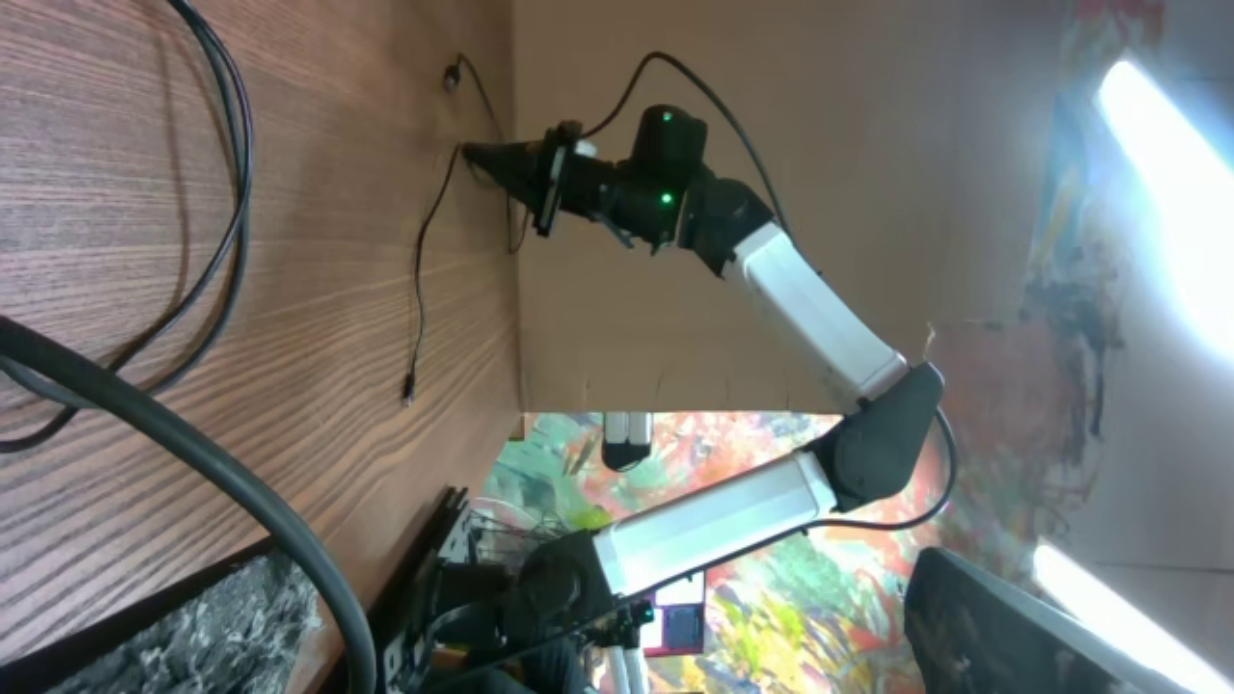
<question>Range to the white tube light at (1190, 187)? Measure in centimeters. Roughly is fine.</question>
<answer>166 cm</answer>
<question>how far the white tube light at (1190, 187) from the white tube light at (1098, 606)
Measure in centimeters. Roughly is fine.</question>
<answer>127 cm</answer>
